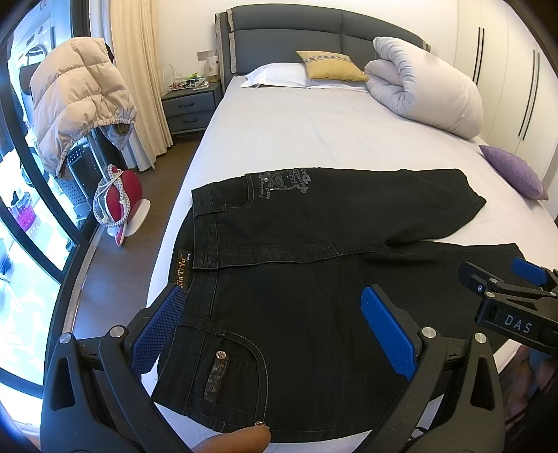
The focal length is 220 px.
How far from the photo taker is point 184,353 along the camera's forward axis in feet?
0.58

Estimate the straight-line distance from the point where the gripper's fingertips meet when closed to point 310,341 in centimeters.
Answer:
12.0

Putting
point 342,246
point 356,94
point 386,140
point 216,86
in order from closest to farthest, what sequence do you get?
point 342,246
point 386,140
point 356,94
point 216,86

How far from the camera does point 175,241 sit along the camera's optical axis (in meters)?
0.28

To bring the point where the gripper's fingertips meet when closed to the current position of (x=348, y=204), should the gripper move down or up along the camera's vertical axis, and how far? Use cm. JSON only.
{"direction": "up", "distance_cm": 7.1}

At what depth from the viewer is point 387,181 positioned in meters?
0.42

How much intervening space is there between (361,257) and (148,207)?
1.19 meters

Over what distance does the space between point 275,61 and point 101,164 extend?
1441mm

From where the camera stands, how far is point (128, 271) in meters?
0.85

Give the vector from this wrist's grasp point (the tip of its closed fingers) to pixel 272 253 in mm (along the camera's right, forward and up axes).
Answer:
(-3, 148, -1)

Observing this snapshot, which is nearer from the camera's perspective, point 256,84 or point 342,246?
point 342,246

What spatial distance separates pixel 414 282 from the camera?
0.25 meters

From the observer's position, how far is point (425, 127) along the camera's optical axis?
0.75 metres

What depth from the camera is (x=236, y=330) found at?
0.20m

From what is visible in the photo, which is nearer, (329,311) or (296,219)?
(329,311)

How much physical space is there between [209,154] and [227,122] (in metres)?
0.24

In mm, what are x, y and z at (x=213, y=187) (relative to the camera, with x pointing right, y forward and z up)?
(-106, 357, 66)

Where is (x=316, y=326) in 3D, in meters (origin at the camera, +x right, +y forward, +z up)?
(0.046, 0.215, -0.110)

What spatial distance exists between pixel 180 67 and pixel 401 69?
172.2cm

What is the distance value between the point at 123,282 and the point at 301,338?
98.0 centimetres

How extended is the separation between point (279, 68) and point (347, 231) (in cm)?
134.8

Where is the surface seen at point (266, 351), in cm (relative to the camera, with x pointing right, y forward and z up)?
(-0.9, 19.3, -12.7)

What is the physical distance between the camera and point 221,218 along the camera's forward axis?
0.31 meters

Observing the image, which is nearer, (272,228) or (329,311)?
(329,311)

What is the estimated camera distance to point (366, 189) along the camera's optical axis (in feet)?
1.28

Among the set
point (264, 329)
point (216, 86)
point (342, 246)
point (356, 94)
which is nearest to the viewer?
point (264, 329)

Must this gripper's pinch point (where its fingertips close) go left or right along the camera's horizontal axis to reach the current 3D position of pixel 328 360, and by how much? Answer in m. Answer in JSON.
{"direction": "right", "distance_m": 0.056}
